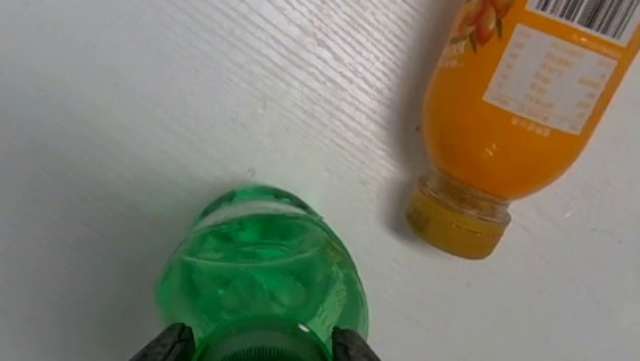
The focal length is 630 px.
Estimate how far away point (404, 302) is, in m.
0.289
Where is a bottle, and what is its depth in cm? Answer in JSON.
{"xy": [561, 7], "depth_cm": 19.3}
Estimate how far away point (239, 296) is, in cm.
15.5
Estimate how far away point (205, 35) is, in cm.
25.4
